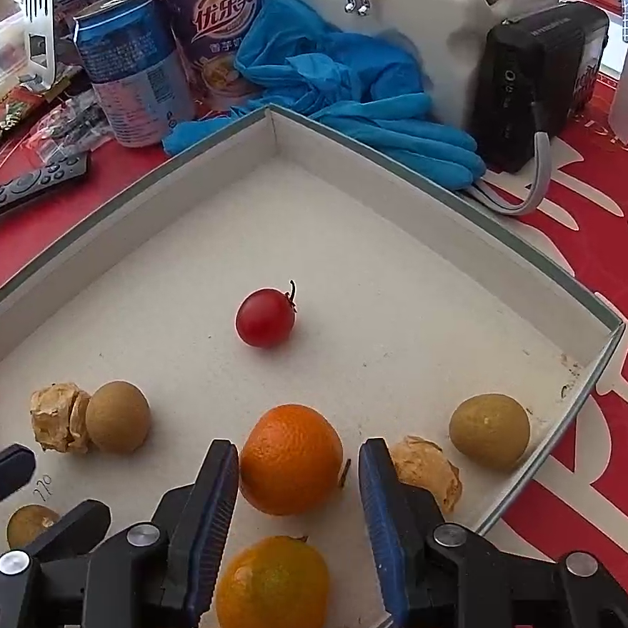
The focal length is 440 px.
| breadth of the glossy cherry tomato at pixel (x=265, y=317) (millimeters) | 24 |
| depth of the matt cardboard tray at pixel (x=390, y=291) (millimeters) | 182 |
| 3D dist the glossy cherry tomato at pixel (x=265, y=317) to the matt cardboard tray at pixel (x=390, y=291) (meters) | 0.057 |
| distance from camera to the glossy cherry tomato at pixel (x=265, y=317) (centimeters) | 16.0 |
